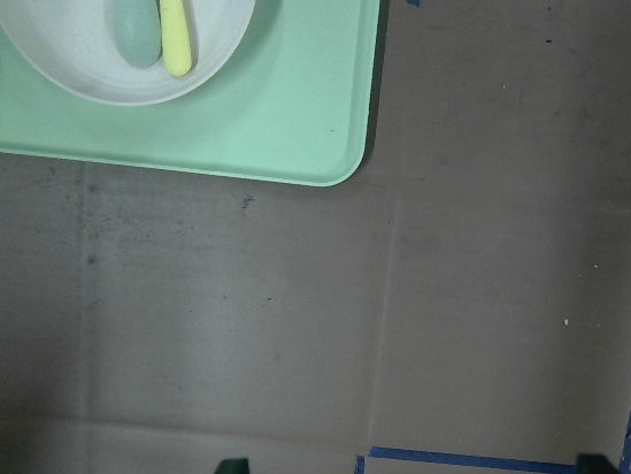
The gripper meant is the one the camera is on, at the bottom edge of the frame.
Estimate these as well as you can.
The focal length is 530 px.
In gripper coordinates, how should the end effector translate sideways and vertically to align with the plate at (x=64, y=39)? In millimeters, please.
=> Left by 250 mm, up by 212 mm
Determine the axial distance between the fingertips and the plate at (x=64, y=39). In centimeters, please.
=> 28 cm
